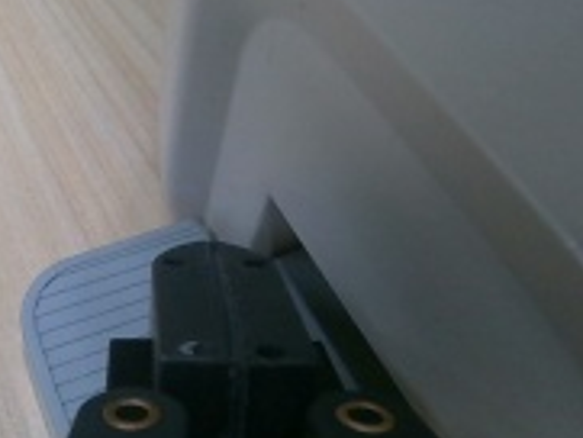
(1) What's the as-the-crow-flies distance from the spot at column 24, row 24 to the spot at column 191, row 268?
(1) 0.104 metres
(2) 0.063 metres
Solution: 1
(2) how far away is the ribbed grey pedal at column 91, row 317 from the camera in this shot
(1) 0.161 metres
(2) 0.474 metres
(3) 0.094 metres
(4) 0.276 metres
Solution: 3
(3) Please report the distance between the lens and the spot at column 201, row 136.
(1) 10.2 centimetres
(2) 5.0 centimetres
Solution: 1
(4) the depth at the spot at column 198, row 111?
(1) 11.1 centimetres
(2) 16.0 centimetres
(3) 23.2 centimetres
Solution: 1
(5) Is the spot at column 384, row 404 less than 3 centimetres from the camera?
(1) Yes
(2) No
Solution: 2
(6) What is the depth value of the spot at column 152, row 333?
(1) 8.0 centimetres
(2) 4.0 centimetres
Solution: 1
